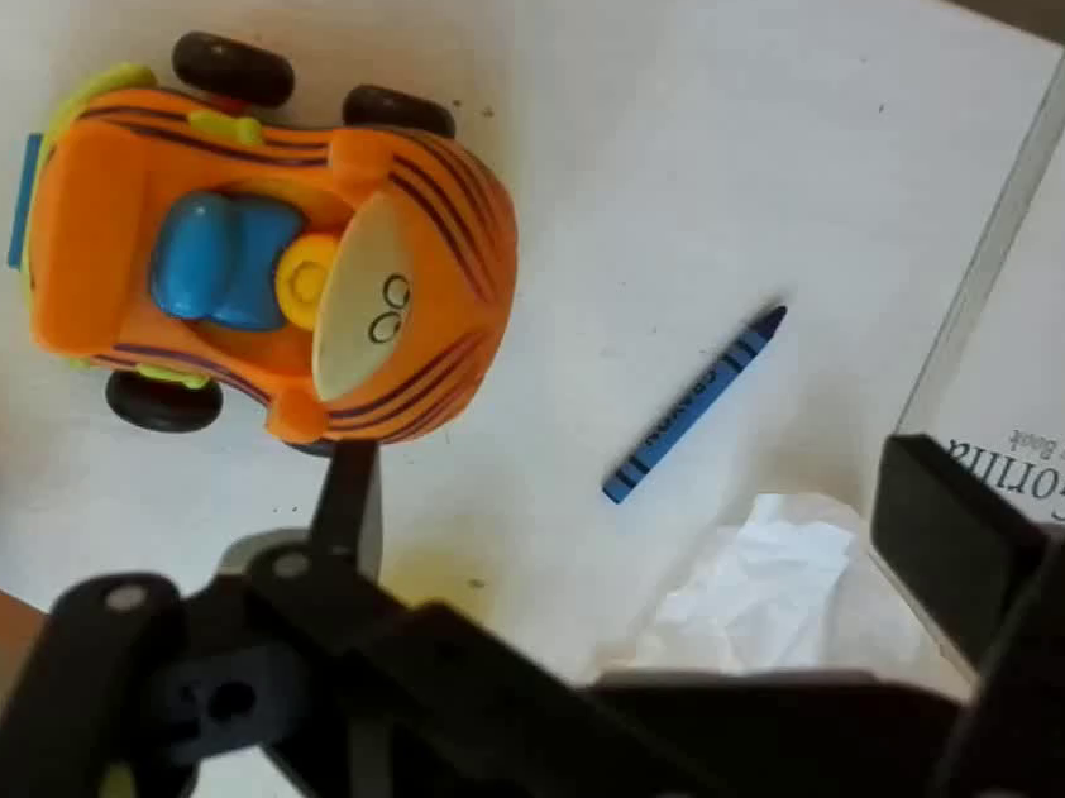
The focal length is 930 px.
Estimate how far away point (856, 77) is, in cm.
28.7
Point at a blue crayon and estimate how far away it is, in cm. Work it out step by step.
Location: (695, 405)
Edges: (607, 497), (783, 303)
Size in the image = √((783 - 607)² + (497 - 303)²) = 262 px
Actual size ≈ 8.5 cm
Distance from the camera = focal length × actual size / size in the image = 930 × 8.5 / 262 = 30.2 cm
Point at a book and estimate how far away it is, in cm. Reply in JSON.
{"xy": [1047, 305], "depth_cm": 33.3}
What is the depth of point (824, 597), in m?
0.33
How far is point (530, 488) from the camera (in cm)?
29.8
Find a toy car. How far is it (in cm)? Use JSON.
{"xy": [455, 247], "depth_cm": 20.9}
